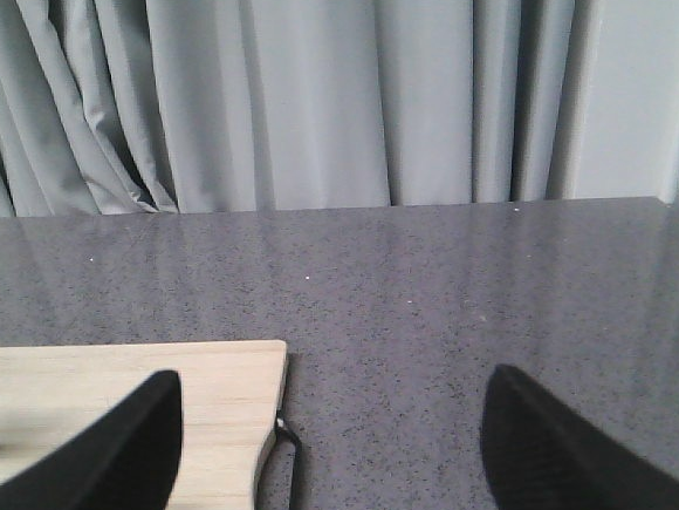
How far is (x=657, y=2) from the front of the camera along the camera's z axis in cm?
63.8

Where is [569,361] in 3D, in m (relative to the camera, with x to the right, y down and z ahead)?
(0.191, 0.088, 0.478)

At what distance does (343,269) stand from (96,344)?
0.849 ft

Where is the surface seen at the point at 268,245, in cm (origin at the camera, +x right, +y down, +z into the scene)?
(-8.6, -1.1, 69.7)

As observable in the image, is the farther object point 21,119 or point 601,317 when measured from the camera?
point 21,119

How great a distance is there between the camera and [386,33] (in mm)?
701

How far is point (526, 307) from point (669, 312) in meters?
0.126

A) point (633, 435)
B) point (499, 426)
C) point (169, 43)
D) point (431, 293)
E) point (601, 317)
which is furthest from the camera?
point (169, 43)

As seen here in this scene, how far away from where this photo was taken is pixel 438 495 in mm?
366

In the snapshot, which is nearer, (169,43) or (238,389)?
(238,389)

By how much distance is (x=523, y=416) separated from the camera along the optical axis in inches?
3.79

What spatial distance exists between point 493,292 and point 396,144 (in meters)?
0.275

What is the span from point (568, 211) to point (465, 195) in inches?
5.21

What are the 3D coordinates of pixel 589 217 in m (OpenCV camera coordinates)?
(0.316, -0.047, 0.728)

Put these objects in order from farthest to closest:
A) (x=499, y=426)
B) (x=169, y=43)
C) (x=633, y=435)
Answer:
(x=169, y=43)
(x=633, y=435)
(x=499, y=426)

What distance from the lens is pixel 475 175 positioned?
2.533 feet

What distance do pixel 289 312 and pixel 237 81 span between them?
13.54 inches

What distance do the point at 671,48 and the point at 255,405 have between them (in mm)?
606

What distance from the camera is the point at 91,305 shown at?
59.3 cm

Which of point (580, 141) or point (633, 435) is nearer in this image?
point (633, 435)

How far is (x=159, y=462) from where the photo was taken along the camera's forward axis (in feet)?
0.330

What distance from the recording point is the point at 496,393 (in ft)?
0.355

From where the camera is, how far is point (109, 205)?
0.807 m
